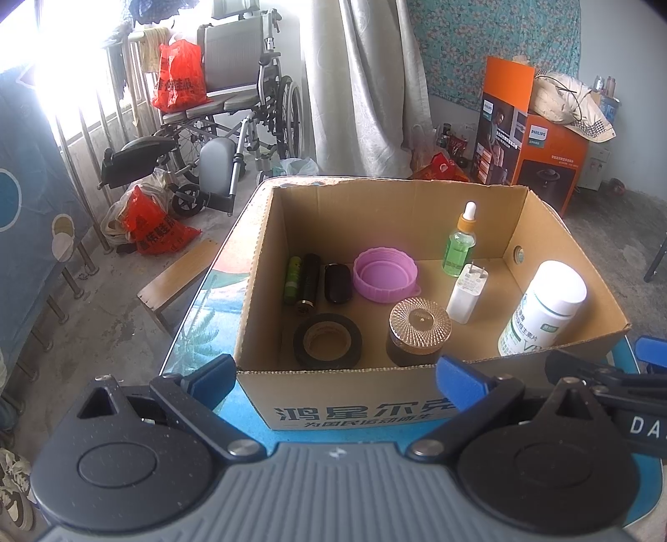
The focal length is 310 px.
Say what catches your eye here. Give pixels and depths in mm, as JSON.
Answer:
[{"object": "white charger plug", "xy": [467, 294], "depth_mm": 308}, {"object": "open cardboard box", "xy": [542, 221], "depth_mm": 312}, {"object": "curtain", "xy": [363, 83], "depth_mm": 1037}, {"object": "orange appliance carton", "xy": [538, 154], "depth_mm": 1116}, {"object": "low wooden bench", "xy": [179, 279], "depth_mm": 833}, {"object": "green dropper bottle", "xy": [461, 244], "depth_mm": 352}]

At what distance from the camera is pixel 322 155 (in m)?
1.295

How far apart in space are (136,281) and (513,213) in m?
1.300

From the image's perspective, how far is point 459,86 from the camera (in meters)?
1.557

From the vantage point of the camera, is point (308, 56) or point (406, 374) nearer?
point (406, 374)

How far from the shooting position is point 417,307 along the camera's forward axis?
0.296m

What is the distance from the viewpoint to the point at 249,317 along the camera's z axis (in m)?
0.208

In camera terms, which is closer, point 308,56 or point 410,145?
point 308,56

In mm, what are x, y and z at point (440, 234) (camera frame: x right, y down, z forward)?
(131, -63, 375)

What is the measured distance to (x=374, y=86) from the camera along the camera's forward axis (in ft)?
3.518

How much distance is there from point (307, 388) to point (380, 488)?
14.2cm

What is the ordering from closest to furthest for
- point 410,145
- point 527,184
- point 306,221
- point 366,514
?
point 366,514
point 306,221
point 527,184
point 410,145

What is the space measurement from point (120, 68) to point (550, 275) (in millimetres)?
1985

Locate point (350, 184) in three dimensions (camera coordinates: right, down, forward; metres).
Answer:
(0.015, -0.109, 0.327)

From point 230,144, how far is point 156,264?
0.598 metres

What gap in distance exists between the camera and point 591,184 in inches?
65.25

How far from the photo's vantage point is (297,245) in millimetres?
382

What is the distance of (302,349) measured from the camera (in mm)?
306
